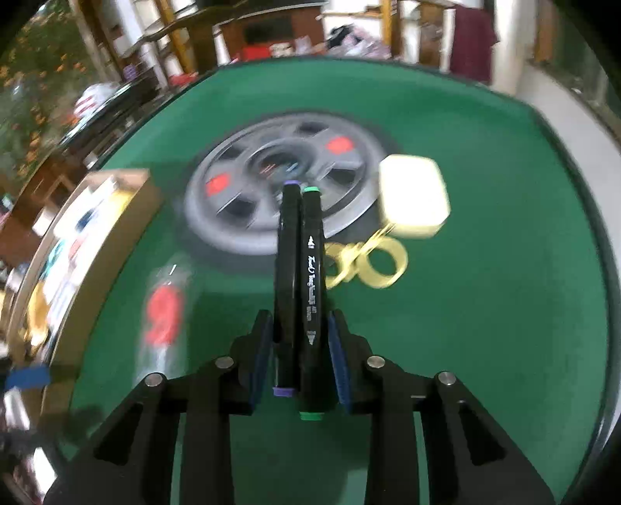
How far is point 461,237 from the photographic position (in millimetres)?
148

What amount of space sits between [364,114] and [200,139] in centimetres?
21.3

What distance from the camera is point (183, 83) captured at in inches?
67.51

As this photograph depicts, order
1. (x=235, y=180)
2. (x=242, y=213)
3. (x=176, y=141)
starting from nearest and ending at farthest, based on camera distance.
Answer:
(x=242, y=213)
(x=235, y=180)
(x=176, y=141)

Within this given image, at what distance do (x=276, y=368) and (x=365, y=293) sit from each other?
0.069 m

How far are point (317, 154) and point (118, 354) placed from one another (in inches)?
9.85

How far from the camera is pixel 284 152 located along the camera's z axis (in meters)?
0.222

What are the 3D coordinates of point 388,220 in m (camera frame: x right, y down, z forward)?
(0.063, -0.026, 0.160)

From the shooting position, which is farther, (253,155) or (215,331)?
(253,155)

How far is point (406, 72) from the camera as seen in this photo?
13.12 inches

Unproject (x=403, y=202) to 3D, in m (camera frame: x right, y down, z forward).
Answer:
(0.071, -0.037, 0.150)

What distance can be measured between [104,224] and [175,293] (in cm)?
11.0

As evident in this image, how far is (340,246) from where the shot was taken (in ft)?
0.523

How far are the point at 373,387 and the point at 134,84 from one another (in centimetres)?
194.6

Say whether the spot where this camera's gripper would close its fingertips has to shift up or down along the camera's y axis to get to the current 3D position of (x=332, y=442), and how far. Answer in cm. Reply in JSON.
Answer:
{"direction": "down", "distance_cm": 6.3}

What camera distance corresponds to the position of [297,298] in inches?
4.97

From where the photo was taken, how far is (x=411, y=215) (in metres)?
0.148

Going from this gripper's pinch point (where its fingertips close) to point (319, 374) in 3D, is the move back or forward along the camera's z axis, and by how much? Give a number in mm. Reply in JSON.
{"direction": "back", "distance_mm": 25}

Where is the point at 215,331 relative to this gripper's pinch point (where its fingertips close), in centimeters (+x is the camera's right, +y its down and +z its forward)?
(-5.4, 1.1, 1.3)

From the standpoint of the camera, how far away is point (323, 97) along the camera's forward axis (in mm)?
284

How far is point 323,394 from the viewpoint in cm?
10.2

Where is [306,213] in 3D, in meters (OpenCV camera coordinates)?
(0.005, -0.028, 0.152)

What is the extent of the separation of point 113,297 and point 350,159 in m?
0.252

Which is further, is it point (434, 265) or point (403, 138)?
point (403, 138)

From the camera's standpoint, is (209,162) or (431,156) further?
(209,162)

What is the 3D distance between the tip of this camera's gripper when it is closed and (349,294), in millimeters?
35

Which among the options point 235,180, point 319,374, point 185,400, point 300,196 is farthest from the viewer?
point 235,180
